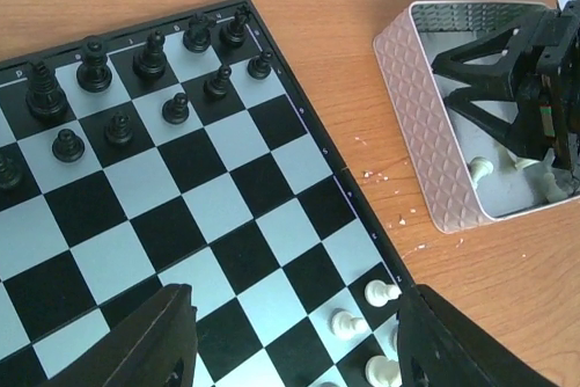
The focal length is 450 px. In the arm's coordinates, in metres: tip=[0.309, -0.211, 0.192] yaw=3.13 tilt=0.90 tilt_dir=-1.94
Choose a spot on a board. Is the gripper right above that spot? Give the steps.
Board: at (237, 203)
Where the gripper would land: (173, 327)
Offset right in the image ≈ 0.031 m
Offset up in the image ≈ 0.069 m
Image right, in the arm's axes = (cos(yaw), sin(yaw)) = (cos(3.13), sin(3.13)) = (-1.000, 0.012)
Image up, in the arm's axes = (-sin(yaw), cos(yaw)) = (-0.012, -1.000)
Move = offset right * image right + offset up * image up = 0.031 * (-1.000, 0.012) + 0.069 * (-0.012, -1.000) = (-0.032, -0.069) m
Goal = tip + move = (0.309, -0.211) + (-0.032, -0.069) = (0.277, -0.280) m
Distance to move = sqrt((-0.032)^2 + (-0.069)^2) = 0.076 m
Lined up (within 0.02 m)? 0.076 >= 0.02, so no
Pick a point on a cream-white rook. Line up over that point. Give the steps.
Cream-white rook: at (379, 292)
Where the gripper would land: (173, 327)
Offset right in the image ≈ 0.119 m
Offset up in the image ≈ 0.020 m
Image right, in the arm's axes = (cos(yaw), sin(yaw)) = (cos(3.13), sin(3.13)) = (-1.000, 0.012)
Image up, in the arm's axes = (-sin(yaw), cos(yaw)) = (-0.012, -1.000)
Move = offset right * image right + offset up * image up = 0.119 * (-1.000, 0.012) + 0.020 * (-0.012, -1.000) = (-0.119, -0.019) m
Goal = tip + move = (0.309, -0.211) + (-0.119, -0.019) = (0.190, -0.230) m
Distance to move = sqrt((-0.119)^2 + (-0.019)^2) = 0.121 m
Lined up before moving (within 0.02 m)? 0.121 >= 0.02, so no
